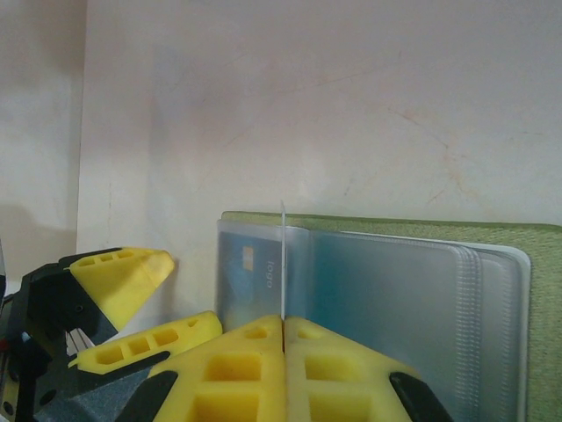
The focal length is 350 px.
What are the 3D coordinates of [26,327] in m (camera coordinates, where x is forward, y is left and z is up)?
(0.166, 0.123, -0.057)

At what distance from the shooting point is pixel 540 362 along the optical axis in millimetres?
81

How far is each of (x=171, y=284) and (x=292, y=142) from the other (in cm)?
15.8

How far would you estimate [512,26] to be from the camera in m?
0.09

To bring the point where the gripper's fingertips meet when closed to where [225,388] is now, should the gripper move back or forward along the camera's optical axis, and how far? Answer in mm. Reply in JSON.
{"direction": "back", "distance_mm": 34}

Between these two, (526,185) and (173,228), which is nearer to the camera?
(526,185)

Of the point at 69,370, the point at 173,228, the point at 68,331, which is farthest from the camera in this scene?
the point at 173,228

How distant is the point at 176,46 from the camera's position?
10.34 inches

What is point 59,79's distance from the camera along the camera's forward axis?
1.845 ft

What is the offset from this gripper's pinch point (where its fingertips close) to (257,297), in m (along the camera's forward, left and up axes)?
(0.063, 0.011, -0.006)

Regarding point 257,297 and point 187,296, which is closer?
point 257,297

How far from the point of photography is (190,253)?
0.23 m

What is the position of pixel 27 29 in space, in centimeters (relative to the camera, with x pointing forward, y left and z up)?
(53.2, 39.1, 28.2)

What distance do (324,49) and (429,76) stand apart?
0.169ft

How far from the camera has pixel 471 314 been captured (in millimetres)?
92

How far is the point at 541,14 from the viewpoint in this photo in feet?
0.28

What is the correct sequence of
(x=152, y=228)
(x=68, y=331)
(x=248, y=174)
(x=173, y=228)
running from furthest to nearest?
1. (x=152, y=228)
2. (x=173, y=228)
3. (x=68, y=331)
4. (x=248, y=174)

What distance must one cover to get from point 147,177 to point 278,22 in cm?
19.2

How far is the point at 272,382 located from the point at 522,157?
8.2 cm

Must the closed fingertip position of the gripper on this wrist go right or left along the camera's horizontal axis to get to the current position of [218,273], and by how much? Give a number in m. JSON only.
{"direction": "left", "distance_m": 0.034}

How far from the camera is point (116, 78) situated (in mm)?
394

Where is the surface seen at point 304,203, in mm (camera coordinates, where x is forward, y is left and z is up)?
(150, -11, 3)

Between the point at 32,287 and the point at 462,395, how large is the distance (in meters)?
0.22

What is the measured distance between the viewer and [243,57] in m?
0.19

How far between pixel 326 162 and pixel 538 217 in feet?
0.25

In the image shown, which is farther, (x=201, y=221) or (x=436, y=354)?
(x=201, y=221)

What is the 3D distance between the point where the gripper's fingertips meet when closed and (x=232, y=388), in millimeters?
36
